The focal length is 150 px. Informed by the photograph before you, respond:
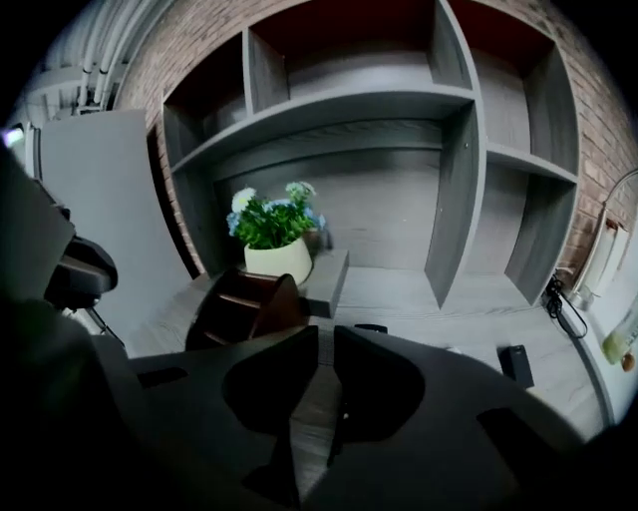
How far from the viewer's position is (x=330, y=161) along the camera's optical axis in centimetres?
29.1

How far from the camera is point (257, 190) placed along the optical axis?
37.4 centimetres

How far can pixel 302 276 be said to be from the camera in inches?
10.88

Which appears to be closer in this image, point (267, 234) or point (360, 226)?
point (267, 234)

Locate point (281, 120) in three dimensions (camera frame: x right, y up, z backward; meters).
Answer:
(-0.064, 0.212, -0.187)

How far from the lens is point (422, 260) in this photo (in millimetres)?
331

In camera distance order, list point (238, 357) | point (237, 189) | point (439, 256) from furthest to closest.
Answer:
1. point (237, 189)
2. point (439, 256)
3. point (238, 357)

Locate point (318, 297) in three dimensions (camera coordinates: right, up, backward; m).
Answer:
(-0.006, -0.072, -0.245)

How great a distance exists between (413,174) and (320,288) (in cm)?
28.9

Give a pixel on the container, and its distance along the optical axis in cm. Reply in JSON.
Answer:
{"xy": [245, 304], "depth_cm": 16.3}

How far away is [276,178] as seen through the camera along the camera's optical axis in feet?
1.13

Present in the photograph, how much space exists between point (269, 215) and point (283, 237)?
0.04 metres

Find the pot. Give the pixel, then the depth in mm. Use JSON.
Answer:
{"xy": [278, 262], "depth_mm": 248}

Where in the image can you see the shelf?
[329,104]

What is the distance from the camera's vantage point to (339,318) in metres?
0.26

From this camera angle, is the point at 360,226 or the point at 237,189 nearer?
the point at 360,226

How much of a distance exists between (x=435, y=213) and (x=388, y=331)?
259 millimetres

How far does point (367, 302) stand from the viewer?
284mm

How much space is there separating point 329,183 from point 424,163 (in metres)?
0.20

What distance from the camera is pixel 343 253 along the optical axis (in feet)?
1.22
